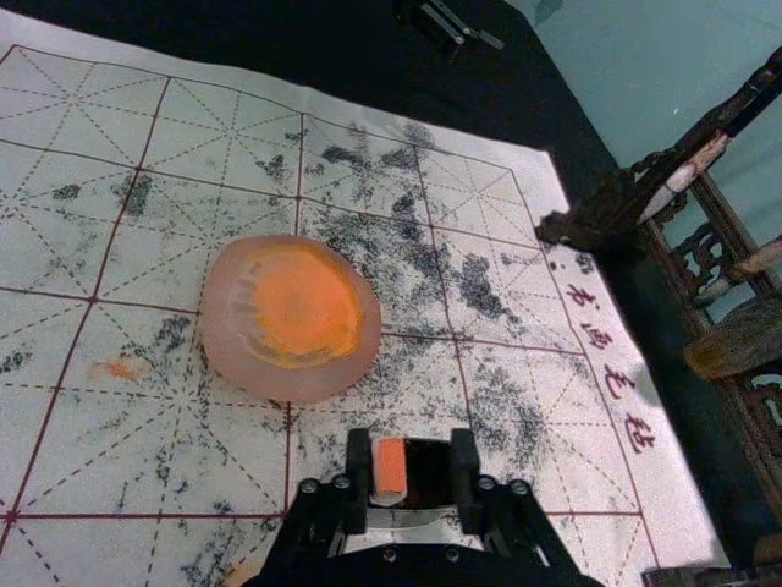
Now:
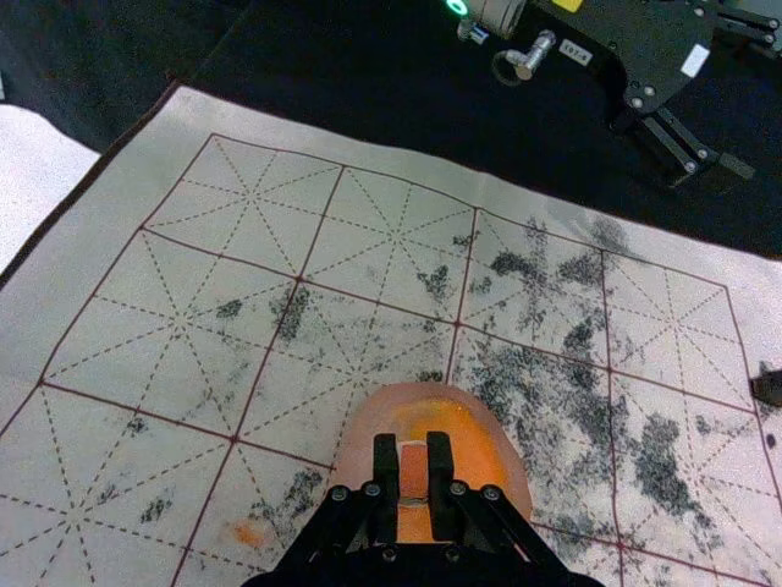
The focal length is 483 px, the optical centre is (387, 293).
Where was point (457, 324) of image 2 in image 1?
[298, 198]
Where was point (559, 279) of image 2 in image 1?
[381, 165]
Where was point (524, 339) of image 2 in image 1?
[359, 208]
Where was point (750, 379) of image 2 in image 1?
[535, 228]
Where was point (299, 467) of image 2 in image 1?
[166, 315]
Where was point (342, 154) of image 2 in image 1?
[165, 67]
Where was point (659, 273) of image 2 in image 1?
[460, 160]
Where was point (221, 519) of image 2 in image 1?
[91, 360]
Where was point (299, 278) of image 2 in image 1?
[139, 167]
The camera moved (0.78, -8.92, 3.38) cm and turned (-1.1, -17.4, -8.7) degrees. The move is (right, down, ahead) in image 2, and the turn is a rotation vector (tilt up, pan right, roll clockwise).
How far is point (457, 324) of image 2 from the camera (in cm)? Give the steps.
Match in image 1: (298, 198)
Lens distortion: small
Corrected for the turn = (298, 198) rotated by (1.1, 17.4, 8.7) degrees = (461, 188)
Parallax in y = 188 - 324 = -136 px
Pixels from centre = 188 - 293 = -105 px
Depth = (focal length × move down - pixels from centre × move ahead) / parallax = (483 × (-8.92) - (-105) × 3.38) / (-136) = (-4308.36 - (-354.9)) / (-136) = -3953.46 / (-136) = 29.1 cm
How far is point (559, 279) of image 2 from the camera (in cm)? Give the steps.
Match in image 1: (381, 165)
Lens distortion: small
Corrected for the turn = (381, 165) rotated by (1.1, 17.4, 8.7) degrees = (553, 160)
Parallax in y = 160 - 279 = -119 px
Pixels from centre = 160 - 293 = -133 px
Depth = (focal length × move down - pixels from centre × move ahead) / parallax = (483 × (-8.92) - (-133) × 3.38) / (-119) = (-4308.36 - (-449.54)) / (-119) = -3858.82 / (-119) = 32.4 cm
